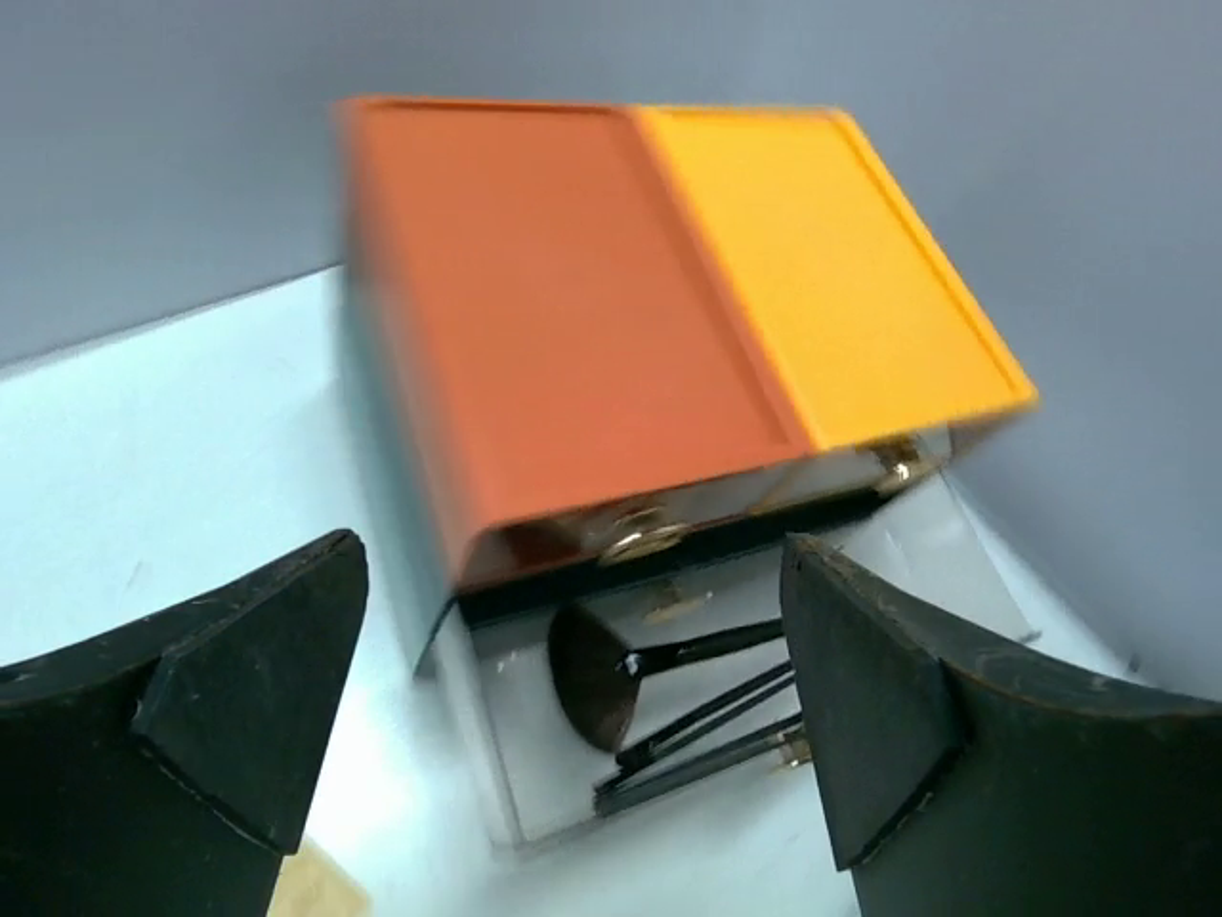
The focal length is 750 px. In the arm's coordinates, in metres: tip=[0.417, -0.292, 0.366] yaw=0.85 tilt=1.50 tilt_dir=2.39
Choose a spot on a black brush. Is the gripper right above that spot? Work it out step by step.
Black brush: at (600, 673)
Going straight down, the gripper lands at: (361, 824)
Offset right in the image ≈ 0.128 m
Offset up in the image ≈ 0.091 m
Image right, in the arm's axes = (cos(yaw), sin(yaw)) = (cos(0.85), sin(0.85)) = (0.660, 0.751)
Image up, in the arm's axes = (-sin(yaw), cos(yaw)) = (-0.751, 0.660)
Move = offset right * image right + offset up * image up = 0.128 * (0.660, 0.751) + 0.091 * (-0.751, 0.660) = (0.016, 0.156) m
Target = tip + move = (0.417, -0.292) + (0.016, 0.156) = (0.433, -0.136) m
Distance to move = sqrt(0.016^2 + 0.156^2) = 0.157 m
Lined up (within 0.02 m)? 0.157 >= 0.02, so no
